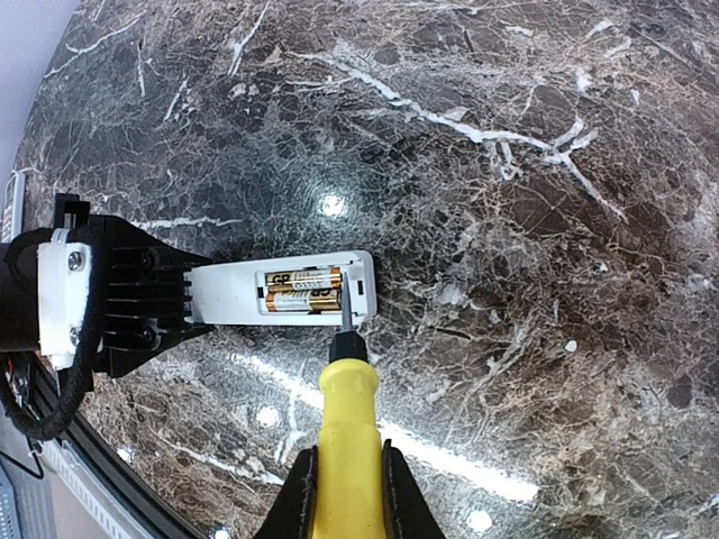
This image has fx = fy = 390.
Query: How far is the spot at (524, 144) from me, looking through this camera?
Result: 0.175 metres
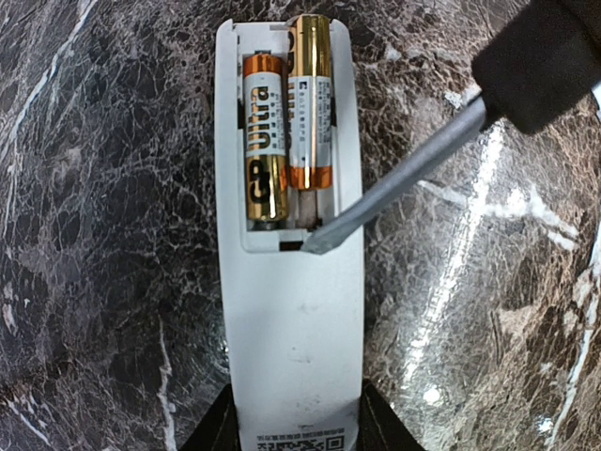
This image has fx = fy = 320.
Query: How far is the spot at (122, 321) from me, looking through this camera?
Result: 0.106 metres
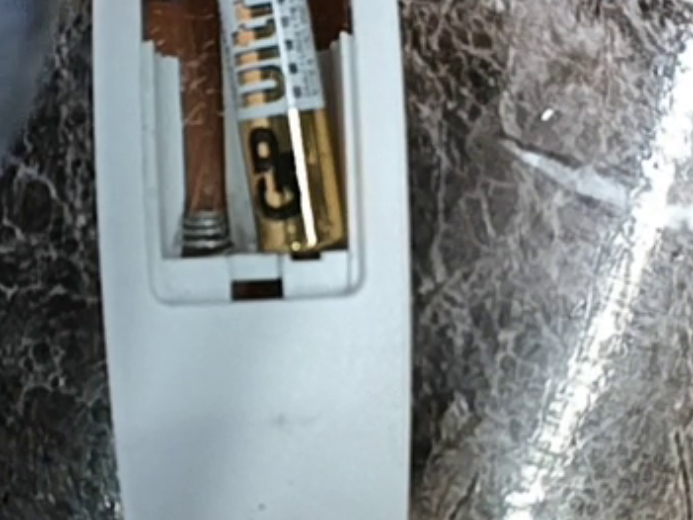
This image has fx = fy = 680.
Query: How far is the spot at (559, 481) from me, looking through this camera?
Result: 0.100 metres
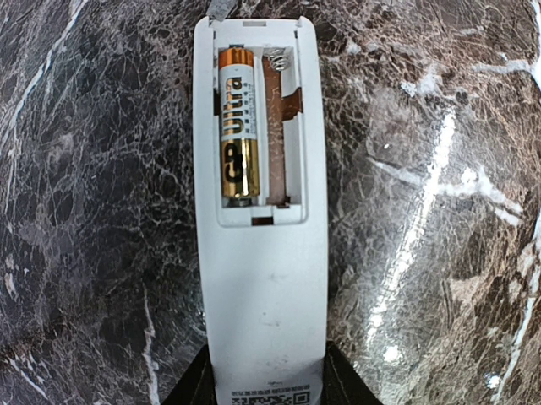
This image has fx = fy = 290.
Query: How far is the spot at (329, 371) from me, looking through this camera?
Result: 0.076 metres
